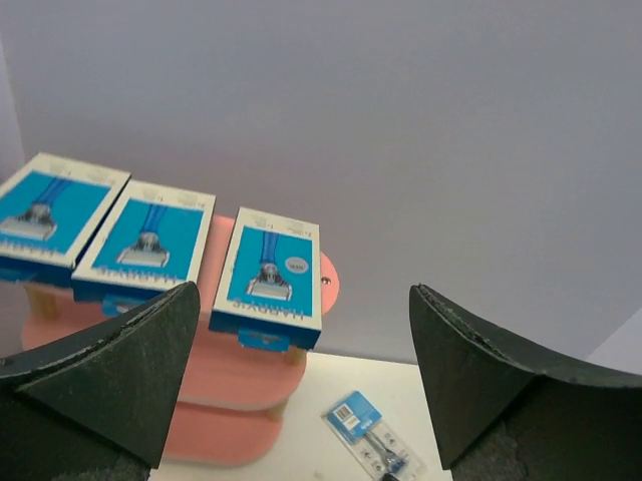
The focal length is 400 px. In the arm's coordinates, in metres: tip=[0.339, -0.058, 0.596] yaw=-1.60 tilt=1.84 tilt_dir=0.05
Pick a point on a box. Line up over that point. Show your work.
Box: at (56, 199)
Going straight down, the gripper lands: below the picture
Error right in the picture ≈ -0.251 m
Error up in the picture ≈ 0.270 m
Picture right, in the arm's axes = (cos(yaw), sin(yaw)) = (cos(-1.60), sin(-1.60)) = (-0.029, -1.000)
Picture up, in the arm's axes = (-sin(yaw), cos(yaw)) = (1.000, -0.029)
Move = error right × picture right + error up × picture up = -0.251 × (-0.029, -1.000) + 0.270 × (1.000, -0.029) = (0.277, 0.243) m
Goal = tip + move = (0.339, -0.058) + (0.277, 0.243) = (0.616, 0.185) m
Distance to move = √(0.277² + 0.243²) = 0.368 m
Lined up before the move (within 0.02 m)? 0.368 ≥ 0.02, so no
